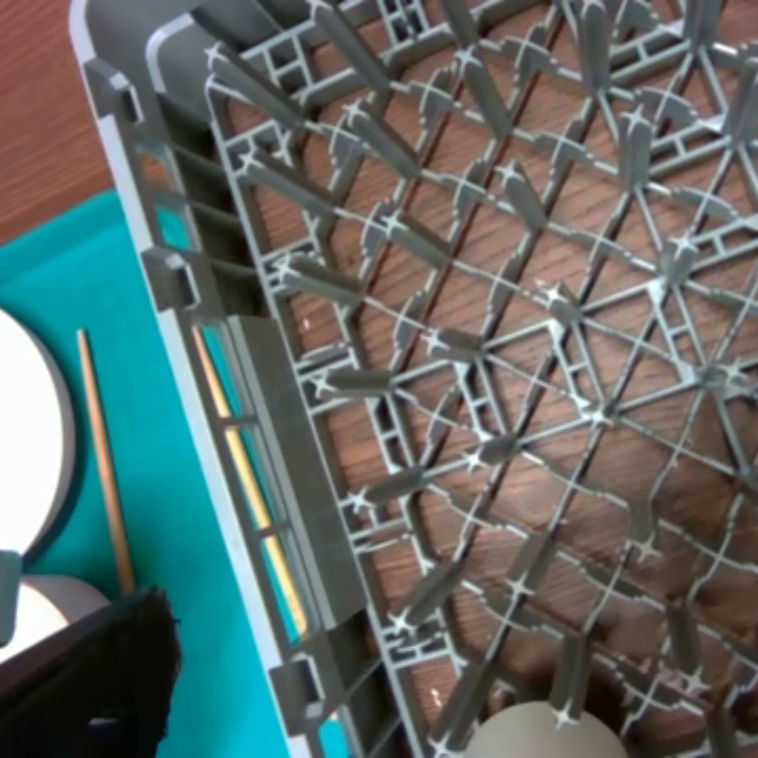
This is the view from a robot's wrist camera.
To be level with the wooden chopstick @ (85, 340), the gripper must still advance 31.8 cm.
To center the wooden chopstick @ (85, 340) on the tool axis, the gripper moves 24.6 cm to the left and 8.4 cm down.
